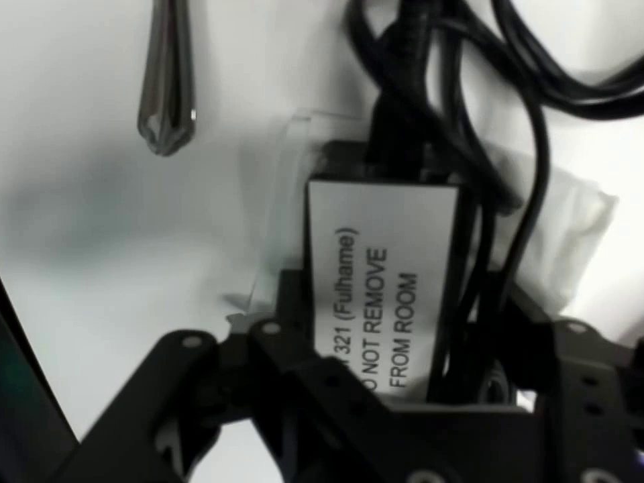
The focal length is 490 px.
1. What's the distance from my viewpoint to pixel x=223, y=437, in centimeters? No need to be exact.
22
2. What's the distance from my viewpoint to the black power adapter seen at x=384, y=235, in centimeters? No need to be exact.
15
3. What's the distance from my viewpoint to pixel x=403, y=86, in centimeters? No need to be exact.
14
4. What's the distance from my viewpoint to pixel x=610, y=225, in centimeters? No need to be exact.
17
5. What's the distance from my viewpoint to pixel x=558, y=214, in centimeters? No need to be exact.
17
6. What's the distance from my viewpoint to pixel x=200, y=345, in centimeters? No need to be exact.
11
